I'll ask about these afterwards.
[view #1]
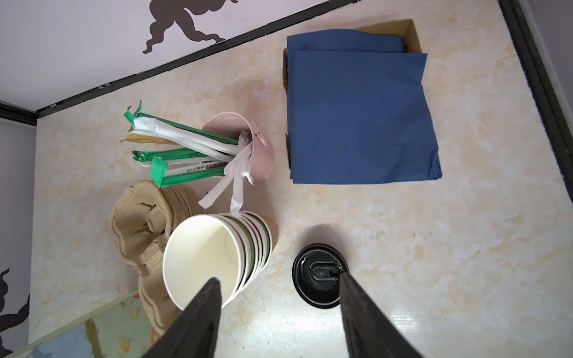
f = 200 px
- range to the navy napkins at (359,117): 315 mm
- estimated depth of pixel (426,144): 286 mm
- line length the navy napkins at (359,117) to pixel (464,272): 271 mm
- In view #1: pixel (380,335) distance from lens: 64 mm
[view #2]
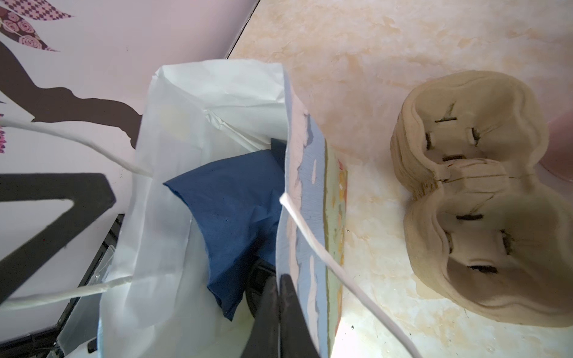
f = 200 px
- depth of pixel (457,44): 352 mm
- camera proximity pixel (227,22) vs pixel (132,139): Pixel (132,139)
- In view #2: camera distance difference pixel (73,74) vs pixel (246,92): 181 mm
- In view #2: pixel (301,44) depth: 456 mm
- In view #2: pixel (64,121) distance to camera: 359 mm
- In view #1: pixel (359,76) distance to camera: 319 mm
